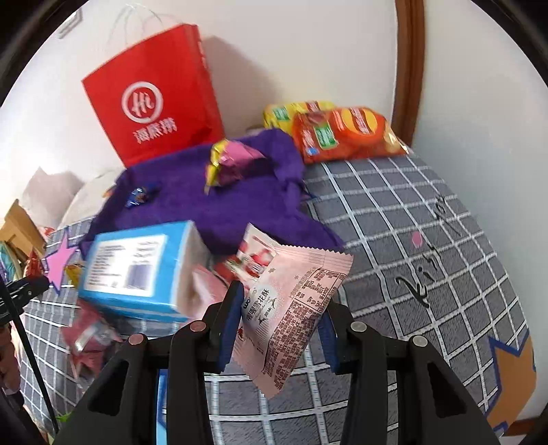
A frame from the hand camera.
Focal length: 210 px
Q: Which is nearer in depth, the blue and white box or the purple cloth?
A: the blue and white box
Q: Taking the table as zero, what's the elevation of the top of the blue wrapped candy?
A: 19 mm
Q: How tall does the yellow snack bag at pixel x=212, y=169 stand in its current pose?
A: 65 mm
